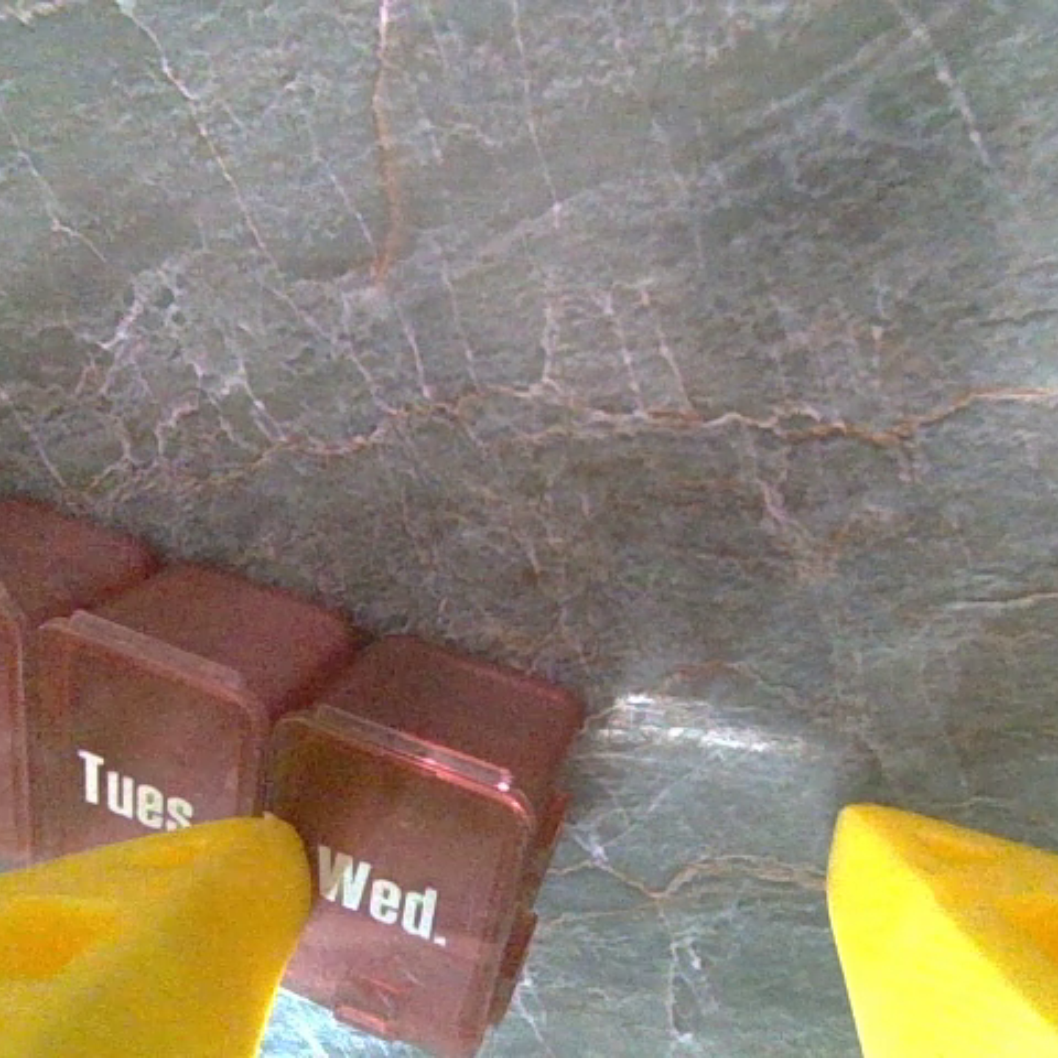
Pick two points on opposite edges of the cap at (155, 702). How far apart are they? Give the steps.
Actual size: about 3.5 cm
Edges: (30, 729), (347, 661)
Apparent size = sqrt((347 - 30)^2 + (729 - 661)^2) = 324 px
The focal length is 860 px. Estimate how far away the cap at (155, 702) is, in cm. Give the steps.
Distance from the camera = focal length * actual size / apparent size = 860 * 3.5 / 324 = 9.3 cm
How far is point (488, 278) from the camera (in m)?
0.087
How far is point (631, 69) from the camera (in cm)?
7.7
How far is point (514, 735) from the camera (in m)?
0.089
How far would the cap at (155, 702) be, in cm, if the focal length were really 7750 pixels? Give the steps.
Distance from the camera = focal length * actual size / apparent size = 7750 * 3.5 / 324 = 83.7 cm
